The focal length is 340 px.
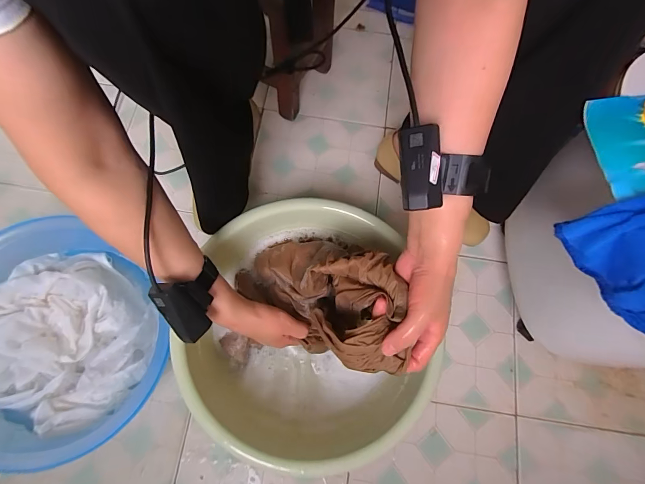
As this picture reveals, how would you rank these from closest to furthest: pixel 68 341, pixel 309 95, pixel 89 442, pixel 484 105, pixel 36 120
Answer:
pixel 36 120 → pixel 484 105 → pixel 89 442 → pixel 68 341 → pixel 309 95

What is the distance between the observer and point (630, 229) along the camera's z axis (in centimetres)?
30.8

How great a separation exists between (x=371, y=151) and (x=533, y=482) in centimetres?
60.6

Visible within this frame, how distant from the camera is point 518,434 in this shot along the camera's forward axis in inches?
20.61

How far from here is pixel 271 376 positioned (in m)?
0.512

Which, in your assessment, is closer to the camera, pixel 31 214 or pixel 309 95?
pixel 31 214

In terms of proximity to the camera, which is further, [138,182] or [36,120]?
[138,182]

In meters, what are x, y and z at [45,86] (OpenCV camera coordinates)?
(-0.180, -0.100, 0.218)

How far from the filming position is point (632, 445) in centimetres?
52.4

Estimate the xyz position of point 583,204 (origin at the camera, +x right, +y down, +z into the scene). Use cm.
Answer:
(29.2, -4.1, 39.8)

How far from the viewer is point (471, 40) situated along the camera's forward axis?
0.283 meters

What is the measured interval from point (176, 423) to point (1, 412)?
23.1 centimetres

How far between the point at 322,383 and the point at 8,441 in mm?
446

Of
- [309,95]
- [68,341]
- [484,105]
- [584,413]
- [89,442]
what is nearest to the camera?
[484,105]

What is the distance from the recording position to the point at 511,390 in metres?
0.545

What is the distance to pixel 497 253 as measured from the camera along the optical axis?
1.974 ft

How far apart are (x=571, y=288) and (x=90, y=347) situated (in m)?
0.648

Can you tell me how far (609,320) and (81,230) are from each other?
756mm

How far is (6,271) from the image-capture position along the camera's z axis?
1.634 ft

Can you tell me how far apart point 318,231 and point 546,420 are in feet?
1.508

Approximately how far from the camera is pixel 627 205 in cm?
31.2

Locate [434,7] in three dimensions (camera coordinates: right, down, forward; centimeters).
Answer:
(8.7, -18.4, 28.4)

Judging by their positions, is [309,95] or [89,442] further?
[309,95]
